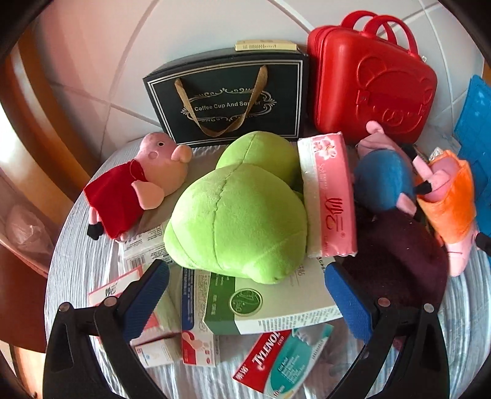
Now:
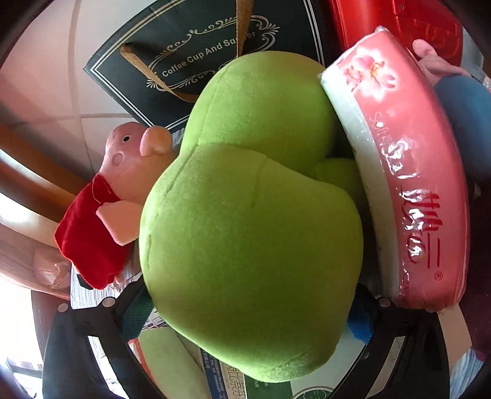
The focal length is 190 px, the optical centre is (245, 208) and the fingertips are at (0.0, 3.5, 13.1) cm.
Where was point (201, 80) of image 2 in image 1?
[217, 121]
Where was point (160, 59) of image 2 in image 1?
[197, 98]
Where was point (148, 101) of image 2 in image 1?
[175, 121]
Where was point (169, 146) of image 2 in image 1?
[189, 159]
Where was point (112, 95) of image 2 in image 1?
[155, 107]
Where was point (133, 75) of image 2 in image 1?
[175, 101]
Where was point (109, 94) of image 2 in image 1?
[153, 105]
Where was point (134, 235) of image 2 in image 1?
[154, 205]
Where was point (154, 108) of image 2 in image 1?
[177, 127]
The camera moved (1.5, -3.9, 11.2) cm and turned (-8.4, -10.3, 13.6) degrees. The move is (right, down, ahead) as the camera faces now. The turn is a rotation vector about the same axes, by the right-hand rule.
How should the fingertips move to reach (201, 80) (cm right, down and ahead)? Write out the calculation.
Match in image 1: (217, 121)
Lens distortion: too large to triangulate
Estimated depth ≈ 18.1 cm
Right of the camera ≈ -5.2 cm
Down from the camera ≈ -14.9 cm
From the fingertips = (right, down, depth) - fingertips = (-5.2, -14.9, 18.1) - (0.0, 3.5, 13.1) = (-5.2, -18.4, 5.0) cm
Would the fingertips close on that exact spot? no
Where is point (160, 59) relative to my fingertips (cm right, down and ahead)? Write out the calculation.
Match in image 1: (197, 98)
Lens distortion: too large to triangulate
Estimated depth ≈ 14.5 cm
Right of the camera ≈ -9.4 cm
Down from the camera ≈ -16.5 cm
From the fingertips = (right, down, depth) - fingertips = (-9.4, -16.5, 14.5) - (0.0, 3.5, 13.1) = (-9.4, -20.0, 1.4) cm
Would the fingertips close on that exact spot? no
